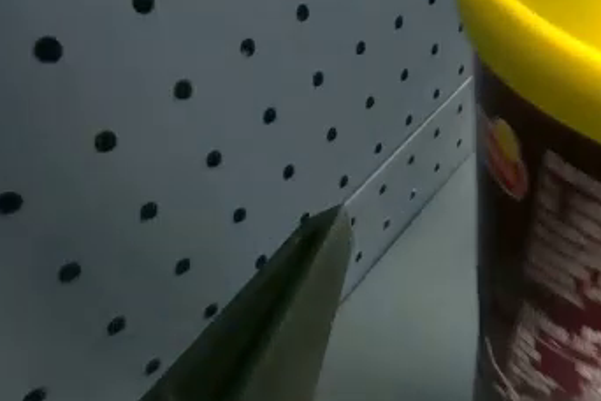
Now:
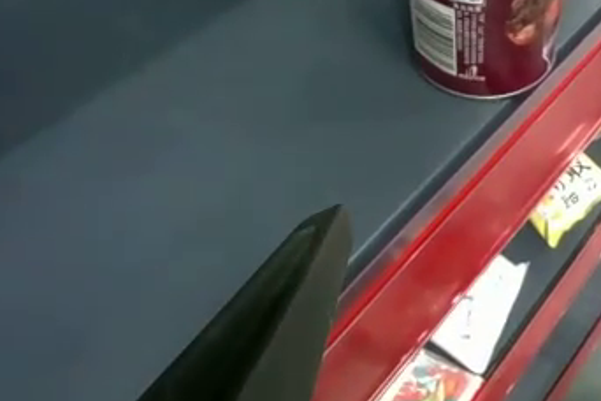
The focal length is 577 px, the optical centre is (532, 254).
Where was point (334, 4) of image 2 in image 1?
out of view
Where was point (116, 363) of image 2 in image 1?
out of view
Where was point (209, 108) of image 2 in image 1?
out of view
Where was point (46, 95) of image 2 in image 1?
out of view
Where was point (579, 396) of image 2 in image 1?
out of view
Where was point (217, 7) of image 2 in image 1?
out of view
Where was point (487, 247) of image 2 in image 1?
out of view
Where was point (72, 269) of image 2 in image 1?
out of view
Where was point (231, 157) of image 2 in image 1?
out of view
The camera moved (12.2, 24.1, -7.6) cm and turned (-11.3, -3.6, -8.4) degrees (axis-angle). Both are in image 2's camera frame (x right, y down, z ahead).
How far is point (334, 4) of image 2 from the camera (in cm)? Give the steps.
In image 1: out of view, so can't triangulate
Depth by eye ≈ 27.5 cm
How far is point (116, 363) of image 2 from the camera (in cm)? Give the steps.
In image 1: out of view, so can't triangulate
Depth by eye ≈ 18.6 cm
